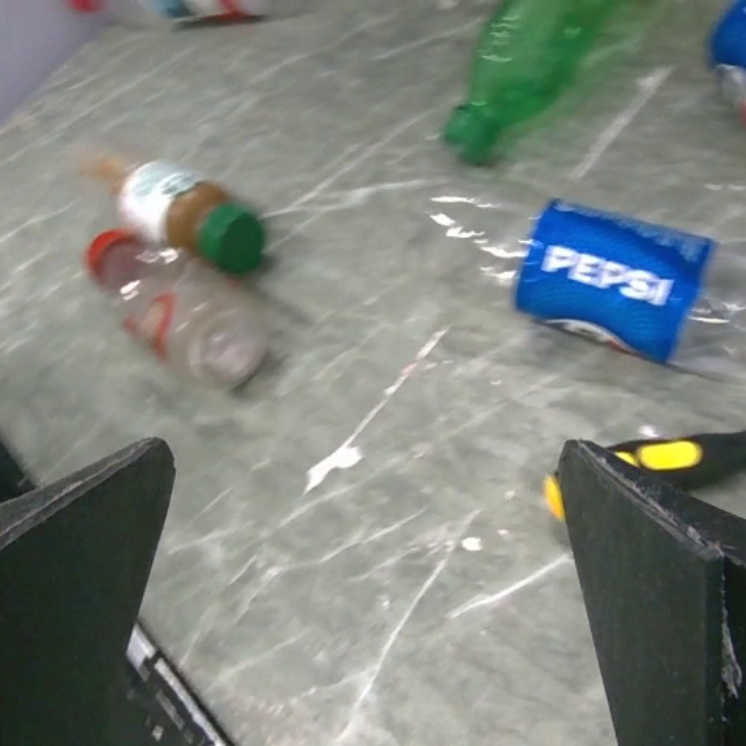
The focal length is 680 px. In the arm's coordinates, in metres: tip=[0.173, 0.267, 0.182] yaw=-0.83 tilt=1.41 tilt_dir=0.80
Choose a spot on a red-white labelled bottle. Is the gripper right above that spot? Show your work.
Red-white labelled bottle: at (188, 311)
Going straight down, the gripper lands at: (506, 603)
Error right in the picture ≈ -0.140 m
Error up in the picture ≈ 0.139 m
Picture right, in the arm's axes = (cos(yaw), sin(yaw)) = (cos(-0.83), sin(-0.83)) = (0.675, -0.738)
Picture up, in the arm's axes = (-sin(yaw), cos(yaw)) = (0.738, 0.675)
Move = error right × picture right + error up × picture up = -0.140 × (0.675, -0.738) + 0.139 × (0.738, 0.675) = (0.008, 0.197) m
Target = tip + move = (0.173, 0.267) + (0.008, 0.197) = (0.181, 0.464) m
Distance to move = √(0.008² + 0.197²) = 0.197 m
Lined up (within 0.02 m)? 0.197 ≥ 0.02, so no
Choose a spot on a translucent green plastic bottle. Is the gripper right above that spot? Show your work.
Translucent green plastic bottle: at (536, 38)
Going straight down, the gripper lands at: (506, 603)
Error right in the picture ≈ 0.051 m
Error up in the picture ≈ 0.293 m
Picture right, in the arm's axes = (cos(yaw), sin(yaw)) = (cos(-0.83), sin(-0.83)) = (0.675, -0.738)
Picture up, in the arm's axes = (-sin(yaw), cos(yaw)) = (0.738, 0.675)
Move = error right × picture right + error up × picture up = 0.051 × (0.675, -0.738) + 0.293 × (0.738, 0.675) = (0.251, 0.160) m
Target = tip + move = (0.173, 0.267) + (0.251, 0.160) = (0.424, 0.427) m
Distance to move = √(0.251² + 0.160²) = 0.298 m
Lined up (within 0.02 m)? 0.298 ≥ 0.02, so no
